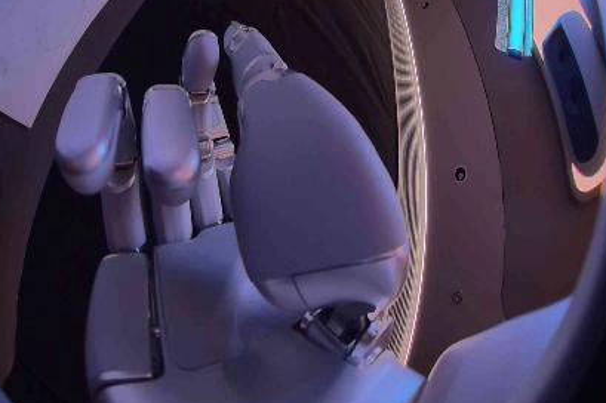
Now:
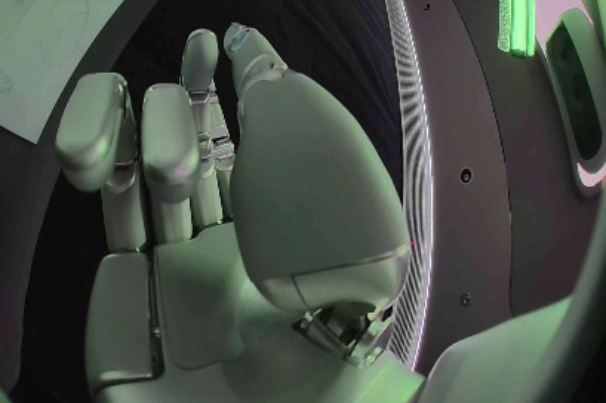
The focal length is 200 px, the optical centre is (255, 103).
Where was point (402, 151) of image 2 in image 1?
[397, 149]
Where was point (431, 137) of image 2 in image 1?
[427, 135]
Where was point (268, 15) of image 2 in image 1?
[266, 7]
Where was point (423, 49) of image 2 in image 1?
[420, 47]
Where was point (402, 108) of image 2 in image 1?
[398, 105]
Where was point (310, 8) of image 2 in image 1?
[308, 1]
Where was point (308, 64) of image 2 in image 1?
[307, 59]
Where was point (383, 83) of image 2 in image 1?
[379, 79]
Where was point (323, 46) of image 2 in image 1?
[320, 40]
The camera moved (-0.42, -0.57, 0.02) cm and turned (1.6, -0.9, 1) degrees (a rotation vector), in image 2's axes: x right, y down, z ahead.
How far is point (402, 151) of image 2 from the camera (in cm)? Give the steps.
Same point in image 1: (397, 149)
Lens distortion: too large to triangulate
Depth by eye ≈ 124.8 cm
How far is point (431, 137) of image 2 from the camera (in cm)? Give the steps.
Same point in image 1: (427, 135)
Lens distortion: too large to triangulate
Depth by eye ≈ 113.6 cm
